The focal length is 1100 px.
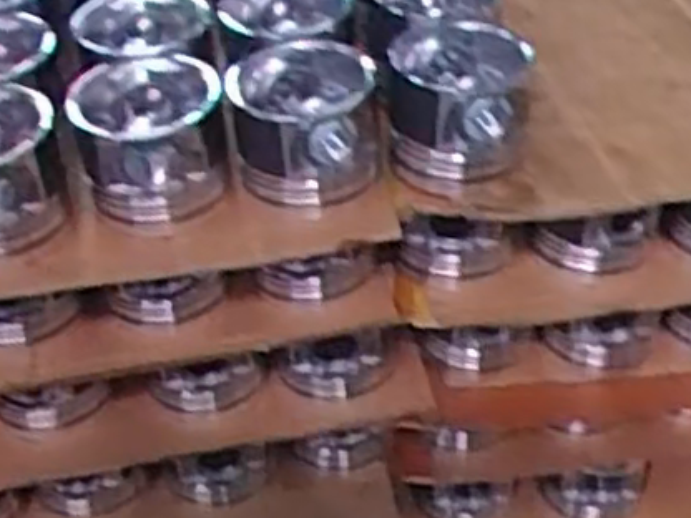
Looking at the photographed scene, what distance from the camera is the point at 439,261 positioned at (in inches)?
37.21

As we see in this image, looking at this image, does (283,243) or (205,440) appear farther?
(205,440)

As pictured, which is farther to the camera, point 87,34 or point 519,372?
point 519,372

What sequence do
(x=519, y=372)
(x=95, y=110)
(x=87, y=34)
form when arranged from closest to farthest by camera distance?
(x=95, y=110) < (x=87, y=34) < (x=519, y=372)

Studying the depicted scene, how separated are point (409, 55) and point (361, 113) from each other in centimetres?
8.0

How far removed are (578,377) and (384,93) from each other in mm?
329

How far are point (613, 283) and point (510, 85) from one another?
0.22m

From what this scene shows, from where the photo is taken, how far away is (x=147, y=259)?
0.82 m

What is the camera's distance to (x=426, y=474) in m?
1.08

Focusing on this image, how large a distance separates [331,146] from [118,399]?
316mm

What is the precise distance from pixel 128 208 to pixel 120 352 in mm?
152

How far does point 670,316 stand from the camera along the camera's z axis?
1.01 metres

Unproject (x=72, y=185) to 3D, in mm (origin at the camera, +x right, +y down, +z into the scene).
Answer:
(-205, -55, 829)

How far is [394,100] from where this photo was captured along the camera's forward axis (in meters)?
0.94

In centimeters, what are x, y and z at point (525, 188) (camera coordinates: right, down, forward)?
(14.5, -5.7, 88.0)

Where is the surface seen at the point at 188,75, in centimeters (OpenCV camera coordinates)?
(-12.2, -14.2, 85.6)

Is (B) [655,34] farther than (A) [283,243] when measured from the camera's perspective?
Yes

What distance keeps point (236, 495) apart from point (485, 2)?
0.50 meters

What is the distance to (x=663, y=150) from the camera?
920 mm

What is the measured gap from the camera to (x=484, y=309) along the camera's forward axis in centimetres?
93.7

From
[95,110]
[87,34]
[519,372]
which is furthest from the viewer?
[519,372]

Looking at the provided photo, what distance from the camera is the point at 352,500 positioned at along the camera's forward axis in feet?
3.40

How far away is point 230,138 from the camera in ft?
2.77
